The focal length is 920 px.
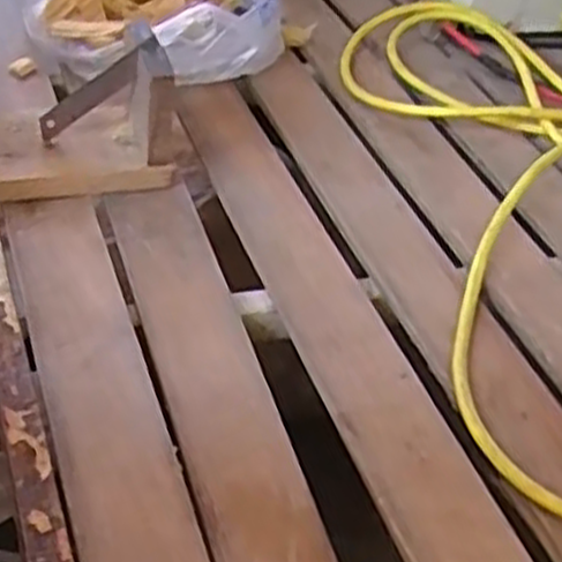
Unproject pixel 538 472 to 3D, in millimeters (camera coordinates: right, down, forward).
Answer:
(135, 101, 496)

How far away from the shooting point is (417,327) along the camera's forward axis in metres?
0.585

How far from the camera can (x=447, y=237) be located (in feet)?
2.153

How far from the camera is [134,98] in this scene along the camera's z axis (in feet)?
2.058

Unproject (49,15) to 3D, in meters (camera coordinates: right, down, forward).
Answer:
(-0.201, -0.230, 0.782)

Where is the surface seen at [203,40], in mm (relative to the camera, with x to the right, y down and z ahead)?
(-63, -196, 749)

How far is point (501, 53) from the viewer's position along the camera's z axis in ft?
2.857

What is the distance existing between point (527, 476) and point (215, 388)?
172mm

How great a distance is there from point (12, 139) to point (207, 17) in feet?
0.670

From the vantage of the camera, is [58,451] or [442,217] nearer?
[58,451]

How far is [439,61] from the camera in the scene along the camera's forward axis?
33.57 inches

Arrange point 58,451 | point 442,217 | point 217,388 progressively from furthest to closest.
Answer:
point 442,217 → point 217,388 → point 58,451

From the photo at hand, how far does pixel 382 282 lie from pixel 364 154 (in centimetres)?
14.8

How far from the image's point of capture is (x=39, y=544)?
1.355ft

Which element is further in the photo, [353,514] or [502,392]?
[353,514]

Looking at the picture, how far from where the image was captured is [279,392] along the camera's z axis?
919mm

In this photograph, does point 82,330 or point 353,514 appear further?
point 353,514

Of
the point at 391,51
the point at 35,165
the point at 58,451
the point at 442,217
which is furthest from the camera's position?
the point at 391,51

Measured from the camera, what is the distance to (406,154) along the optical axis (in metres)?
0.748

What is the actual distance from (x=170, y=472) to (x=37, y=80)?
0.409 meters

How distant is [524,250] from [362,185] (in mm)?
123

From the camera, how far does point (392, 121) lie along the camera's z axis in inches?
30.73

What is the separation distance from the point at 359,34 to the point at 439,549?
53.1 centimetres
